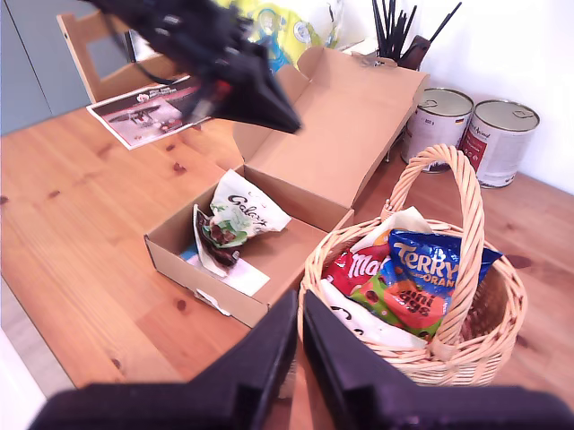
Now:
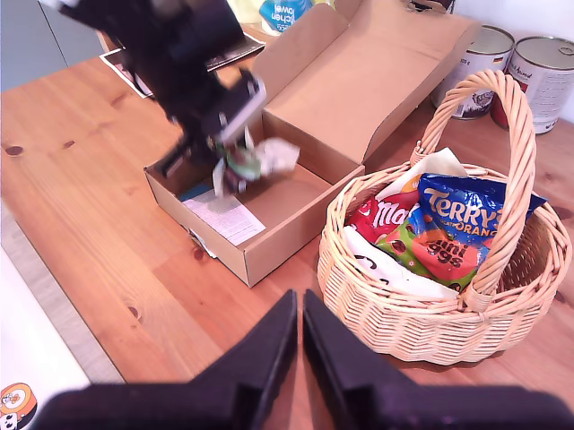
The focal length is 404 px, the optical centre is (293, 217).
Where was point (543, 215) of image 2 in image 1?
[501, 268]
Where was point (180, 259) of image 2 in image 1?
[163, 309]
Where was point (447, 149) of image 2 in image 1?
[412, 207]
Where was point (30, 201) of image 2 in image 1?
[15, 251]
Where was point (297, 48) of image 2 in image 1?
hidden
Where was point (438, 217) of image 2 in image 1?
[407, 269]
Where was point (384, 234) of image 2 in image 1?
[358, 284]
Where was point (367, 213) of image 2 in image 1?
[342, 265]
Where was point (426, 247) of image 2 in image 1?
[397, 297]
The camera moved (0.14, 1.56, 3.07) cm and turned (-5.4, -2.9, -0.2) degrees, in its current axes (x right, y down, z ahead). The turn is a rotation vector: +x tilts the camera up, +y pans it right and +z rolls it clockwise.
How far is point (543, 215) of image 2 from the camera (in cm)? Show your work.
Match in image 1: (501, 268)
Lens distortion: small
Without the rotation = (501, 268) rotated by (5.4, 2.9, 0.2) degrees = (526, 231)
Disparity in x = 526 - 543 = -17 px
Pixels from centre = 526 - 293 = 233 px
Depth = (focal length × move right - pixels from centre × move ahead) / disparity = (404 × 0.14 - 233 × 3.07) / (-17) = (56.56 - 715.31) / (-17) = -658.75 / (-17) = 38.8 cm
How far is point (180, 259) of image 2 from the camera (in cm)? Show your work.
Match in image 1: (163, 309)
Lens distortion: small
Without the rotation = (163, 309) rotated by (5.4, 2.9, 0.2) degrees = (187, 268)
Disparity in y = 268 - 259 = 9 px, too small to triangulate
Estimated depth ≈ 50.6 cm
